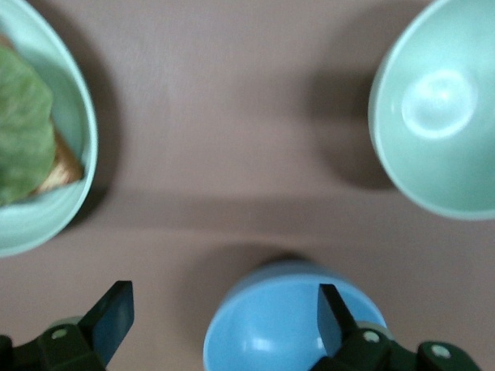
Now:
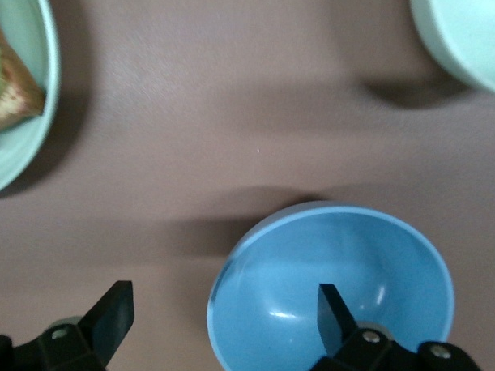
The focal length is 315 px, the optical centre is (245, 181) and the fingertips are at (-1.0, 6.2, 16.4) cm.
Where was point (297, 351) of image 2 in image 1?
out of view
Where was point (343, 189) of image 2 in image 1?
[317, 248]
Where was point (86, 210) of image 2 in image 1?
[108, 254]
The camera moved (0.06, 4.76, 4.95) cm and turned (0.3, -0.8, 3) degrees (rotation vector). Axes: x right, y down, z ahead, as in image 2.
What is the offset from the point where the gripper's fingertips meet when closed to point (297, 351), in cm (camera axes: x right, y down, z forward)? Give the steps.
In image 1: out of view, so can't triangulate
Estimated depth ≈ 21.7 cm
Right of the camera = (x - centre x) * depth / focal length = (297 - 245) * 21.7 / 315 = 3.6 cm
Down from the camera = (y - centre y) * depth / focal length = (351 - 181) * 21.7 / 315 = 11.7 cm
From the fingertips = (right, down, depth) - fingertips = (3.6, 11.7, 21.7) - (-1.0, 6.2, 16.4) = (4.6, 5.5, 5.3) cm
Between the fingers? no
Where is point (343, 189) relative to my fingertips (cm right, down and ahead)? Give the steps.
In image 1: (317, 248)
Lens distortion: small
With the camera's turn undone = (317, 248) rotated by (-0.3, 0.8, -3) degrees = (325, 246)
Parallax in y = 246 - 189 = 57 px
Pixels from centre = 246 - 181 = 65 px
Depth = (focal length * move down - pixels from centre * move ahead) / parallax = (315 * 4.76 - 65 * 4.95) / 57 = (1499.4 - 321.75) / 57 = 1177.65 / 57 = 20.7 cm
Right of the camera = (x - centre x) * depth / focal length = (343 - 245) * 20.7 / 315 = 6.4 cm
Down from the camera = (y - centre y) * depth / focal length = (189 - 181) * 20.7 / 315 = 0.5 cm
From the fingertips = (right, down, depth) - fingertips = (6.4, 0.5, 20.7) - (-1.0, 6.2, 16.4) = (7.4, -5.7, 4.3) cm
Between the fingers? no
